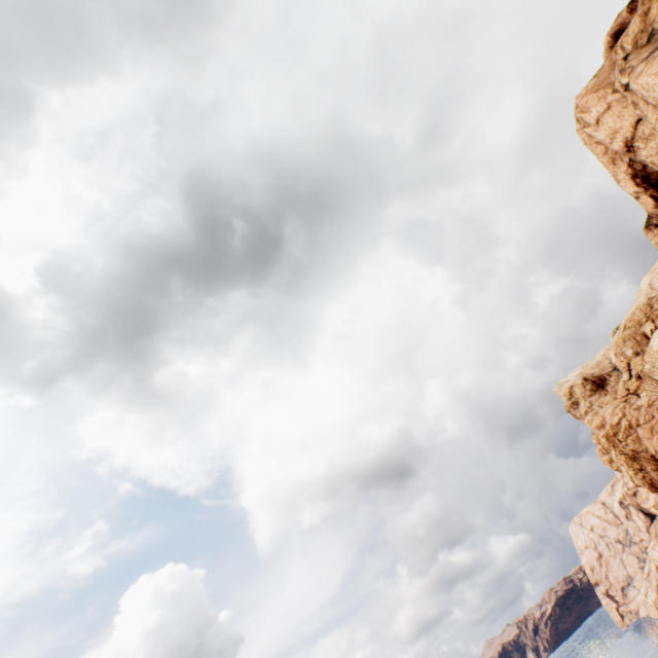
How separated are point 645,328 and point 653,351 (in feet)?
14.9

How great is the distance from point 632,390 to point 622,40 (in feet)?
188

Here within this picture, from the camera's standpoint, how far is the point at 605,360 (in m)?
64.0

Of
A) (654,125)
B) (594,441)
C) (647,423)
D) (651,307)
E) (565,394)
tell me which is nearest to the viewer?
(654,125)

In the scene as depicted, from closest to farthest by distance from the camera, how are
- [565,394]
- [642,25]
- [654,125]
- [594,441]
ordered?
[654,125] < [642,25] < [594,441] < [565,394]

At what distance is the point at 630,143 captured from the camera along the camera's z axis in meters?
13.7

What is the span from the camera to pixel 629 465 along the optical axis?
50.5 m

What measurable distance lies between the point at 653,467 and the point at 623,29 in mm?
57022

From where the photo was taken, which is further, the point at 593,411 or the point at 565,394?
the point at 565,394

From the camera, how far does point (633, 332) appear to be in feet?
176

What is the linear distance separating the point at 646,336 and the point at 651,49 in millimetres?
57816

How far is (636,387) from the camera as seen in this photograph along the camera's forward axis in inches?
2060

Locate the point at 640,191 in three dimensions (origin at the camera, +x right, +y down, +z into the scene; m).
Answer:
(14.23, -6.28, 15.05)

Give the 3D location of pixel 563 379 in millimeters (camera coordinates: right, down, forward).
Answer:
(51100, 11070, 71562)

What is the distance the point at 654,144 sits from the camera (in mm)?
12781

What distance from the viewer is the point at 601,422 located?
55750mm

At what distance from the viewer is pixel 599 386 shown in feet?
199

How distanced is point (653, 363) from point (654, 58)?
55556 mm

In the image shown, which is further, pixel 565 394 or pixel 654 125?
pixel 565 394

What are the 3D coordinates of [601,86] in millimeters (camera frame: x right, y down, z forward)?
(11629, -10315, 14016)

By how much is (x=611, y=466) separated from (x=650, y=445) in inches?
458

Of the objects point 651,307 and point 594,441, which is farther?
point 594,441

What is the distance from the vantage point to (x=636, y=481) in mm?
50719
